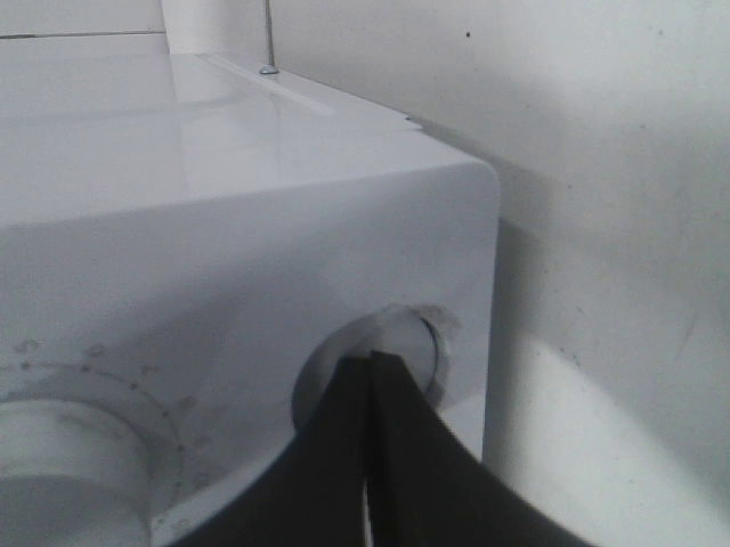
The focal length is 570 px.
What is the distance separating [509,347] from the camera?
0.152 metres

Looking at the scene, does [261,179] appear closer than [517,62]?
Yes

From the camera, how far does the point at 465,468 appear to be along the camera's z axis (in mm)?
76

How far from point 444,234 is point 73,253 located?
6.6cm

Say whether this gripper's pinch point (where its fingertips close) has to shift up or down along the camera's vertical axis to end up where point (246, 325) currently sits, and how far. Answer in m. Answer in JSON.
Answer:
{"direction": "up", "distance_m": 0.018}

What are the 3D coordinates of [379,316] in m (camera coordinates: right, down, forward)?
(0.003, 0.013, 0.113)

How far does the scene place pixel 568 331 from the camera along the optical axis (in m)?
0.129

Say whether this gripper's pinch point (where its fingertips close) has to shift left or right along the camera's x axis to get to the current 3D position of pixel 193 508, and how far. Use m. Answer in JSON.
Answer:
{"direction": "left", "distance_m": 0.033}

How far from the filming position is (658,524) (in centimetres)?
11.4

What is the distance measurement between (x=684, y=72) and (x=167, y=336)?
0.315ft

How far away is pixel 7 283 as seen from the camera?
3.31 inches

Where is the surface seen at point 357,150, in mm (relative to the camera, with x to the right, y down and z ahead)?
(-2, -21, 120)

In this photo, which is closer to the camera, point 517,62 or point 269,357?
point 269,357

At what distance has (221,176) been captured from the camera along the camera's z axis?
0.338 ft

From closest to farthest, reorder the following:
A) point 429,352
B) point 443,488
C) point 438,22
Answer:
1. point 443,488
2. point 429,352
3. point 438,22

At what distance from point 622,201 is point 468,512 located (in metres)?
0.070

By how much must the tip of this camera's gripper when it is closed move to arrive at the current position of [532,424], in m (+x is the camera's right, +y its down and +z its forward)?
(0.043, 0.014, 0.028)

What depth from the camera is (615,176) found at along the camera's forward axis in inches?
4.34

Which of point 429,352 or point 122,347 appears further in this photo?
point 429,352

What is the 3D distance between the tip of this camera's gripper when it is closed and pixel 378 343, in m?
0.014

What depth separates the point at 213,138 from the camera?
130 millimetres

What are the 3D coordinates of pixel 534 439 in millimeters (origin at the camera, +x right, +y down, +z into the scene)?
(44, 49, 148)

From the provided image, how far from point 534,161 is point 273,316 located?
7.0cm

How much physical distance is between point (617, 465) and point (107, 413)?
4.00 inches

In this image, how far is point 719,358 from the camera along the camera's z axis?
9.6 centimetres

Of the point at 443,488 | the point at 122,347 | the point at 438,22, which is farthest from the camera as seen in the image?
the point at 438,22

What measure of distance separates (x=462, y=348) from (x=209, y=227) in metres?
0.062
